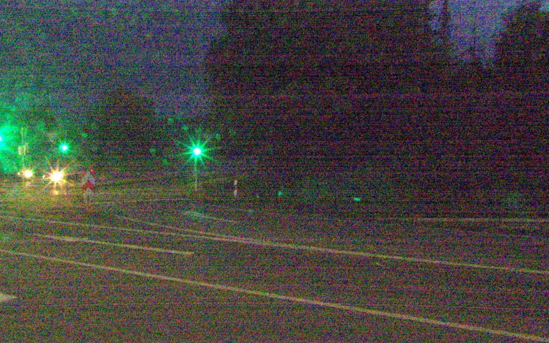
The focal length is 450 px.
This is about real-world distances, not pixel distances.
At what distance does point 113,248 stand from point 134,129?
206 ft

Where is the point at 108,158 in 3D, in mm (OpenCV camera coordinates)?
(-22707, -1717, 59714)

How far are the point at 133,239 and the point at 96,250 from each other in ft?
4.87

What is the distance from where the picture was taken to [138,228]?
11507mm

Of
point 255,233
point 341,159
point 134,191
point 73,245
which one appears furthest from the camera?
point 134,191

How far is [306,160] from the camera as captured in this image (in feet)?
70.8

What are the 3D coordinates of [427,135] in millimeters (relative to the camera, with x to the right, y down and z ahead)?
(5846, -1324, 18022)

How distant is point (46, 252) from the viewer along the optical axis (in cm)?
780

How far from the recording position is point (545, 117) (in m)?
16.0

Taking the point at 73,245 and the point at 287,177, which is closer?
the point at 73,245

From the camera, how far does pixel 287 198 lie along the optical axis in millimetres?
21429

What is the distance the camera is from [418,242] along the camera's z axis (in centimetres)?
1024

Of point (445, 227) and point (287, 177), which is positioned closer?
point (445, 227)

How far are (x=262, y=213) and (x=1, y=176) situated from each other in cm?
3564

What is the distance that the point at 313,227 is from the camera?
494 inches

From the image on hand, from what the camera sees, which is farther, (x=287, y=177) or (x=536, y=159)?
(x=287, y=177)

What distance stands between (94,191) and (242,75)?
445 inches

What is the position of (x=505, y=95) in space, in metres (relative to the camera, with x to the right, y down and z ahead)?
(7.99, -2.52, 16.54)

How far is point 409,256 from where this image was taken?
8592 millimetres

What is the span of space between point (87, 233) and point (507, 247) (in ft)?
30.3

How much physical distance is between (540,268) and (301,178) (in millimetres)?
15074

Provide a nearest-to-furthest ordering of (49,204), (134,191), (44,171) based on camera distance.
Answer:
(49,204)
(134,191)
(44,171)

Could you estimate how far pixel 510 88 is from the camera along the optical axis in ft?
63.6
